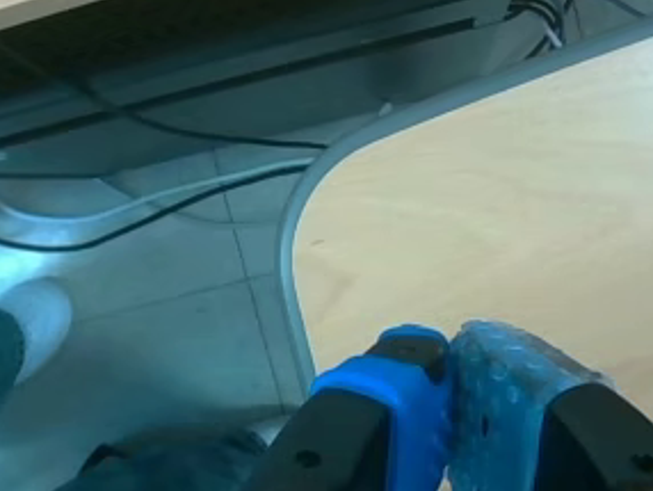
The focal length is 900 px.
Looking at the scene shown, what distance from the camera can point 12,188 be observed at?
3.504ft

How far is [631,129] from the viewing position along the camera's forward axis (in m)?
0.329

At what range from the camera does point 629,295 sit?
0.333 metres

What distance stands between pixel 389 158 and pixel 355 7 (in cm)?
19.2

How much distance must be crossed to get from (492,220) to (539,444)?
24.1 cm

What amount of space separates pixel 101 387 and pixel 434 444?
3.292 feet

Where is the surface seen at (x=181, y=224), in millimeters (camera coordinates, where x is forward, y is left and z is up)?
(1052, 166, 22)

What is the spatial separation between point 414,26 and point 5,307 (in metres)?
0.616

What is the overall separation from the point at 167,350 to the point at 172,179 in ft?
0.656

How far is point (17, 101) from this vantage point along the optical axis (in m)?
0.535

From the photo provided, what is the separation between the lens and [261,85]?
0.618 metres

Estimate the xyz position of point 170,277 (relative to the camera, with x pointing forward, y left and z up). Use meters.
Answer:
(1.058, 0.181, -0.039)

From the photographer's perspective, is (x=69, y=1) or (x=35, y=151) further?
(x=35, y=151)

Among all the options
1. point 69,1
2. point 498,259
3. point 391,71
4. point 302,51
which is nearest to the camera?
point 498,259

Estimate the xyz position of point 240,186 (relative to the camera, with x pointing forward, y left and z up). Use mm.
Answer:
(1042, 97, 66)

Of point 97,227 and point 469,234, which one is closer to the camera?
point 469,234

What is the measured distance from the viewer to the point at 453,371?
4.94 inches

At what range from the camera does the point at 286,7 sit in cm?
50.4

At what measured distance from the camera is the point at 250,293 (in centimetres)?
105.1

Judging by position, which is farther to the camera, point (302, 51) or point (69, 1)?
point (302, 51)

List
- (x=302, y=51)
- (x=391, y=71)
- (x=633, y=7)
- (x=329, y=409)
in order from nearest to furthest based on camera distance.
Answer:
(x=329, y=409), (x=302, y=51), (x=391, y=71), (x=633, y=7)

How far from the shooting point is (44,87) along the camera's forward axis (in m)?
0.529

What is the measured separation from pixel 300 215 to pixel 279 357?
726 millimetres
